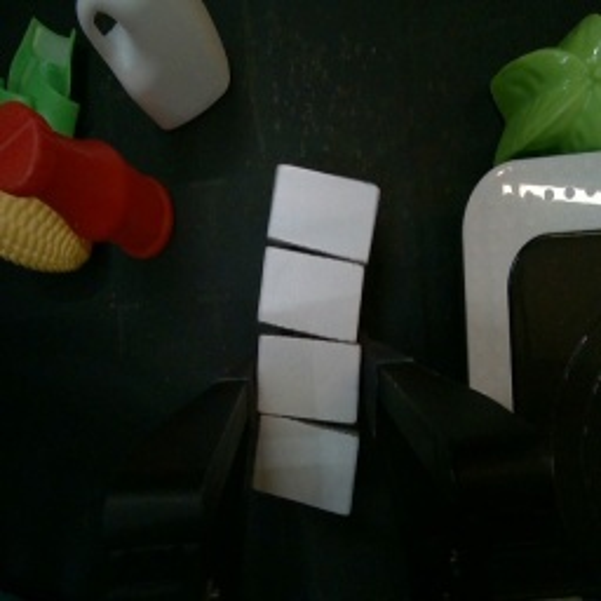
distance camera point [275, 137]
Answer: 16.9 centimeters
Which has more distance from the camera: point [278, 97] or point [557, 191]?
Answer: point [278, 97]
Compute the norm of the vector from point [275, 137] to point [355, 80].
Answer: 4.0 centimeters
Next, the distance between point [278, 97] and point [69, 353].
Answer: 13.8 centimeters
Give me the range from the camera to point [355, 80].
Answer: 16.4 centimeters
What is the direct line distance between point [24, 475] and point [557, 191]?
Answer: 25.0 centimeters
